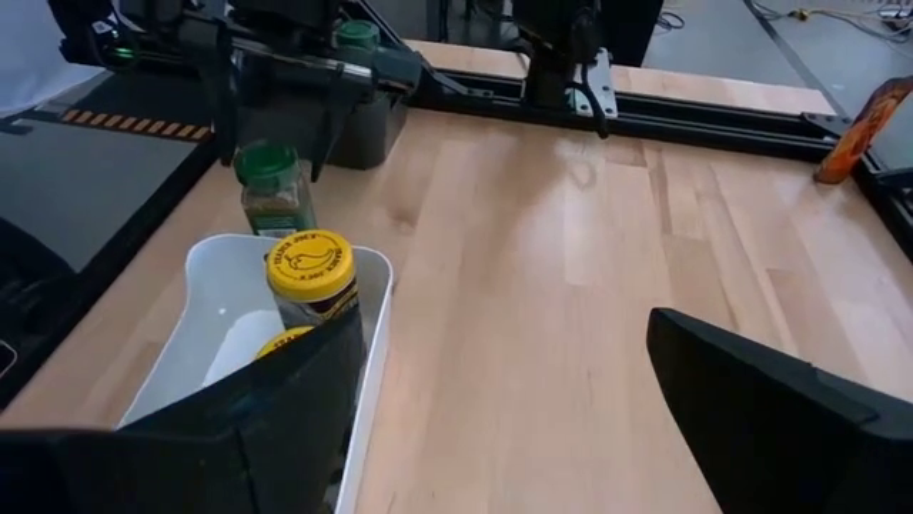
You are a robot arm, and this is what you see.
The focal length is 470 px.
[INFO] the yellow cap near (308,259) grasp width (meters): 0.048
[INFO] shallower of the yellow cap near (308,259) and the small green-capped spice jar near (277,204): yellow cap
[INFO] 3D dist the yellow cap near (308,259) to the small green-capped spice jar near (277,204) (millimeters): 103
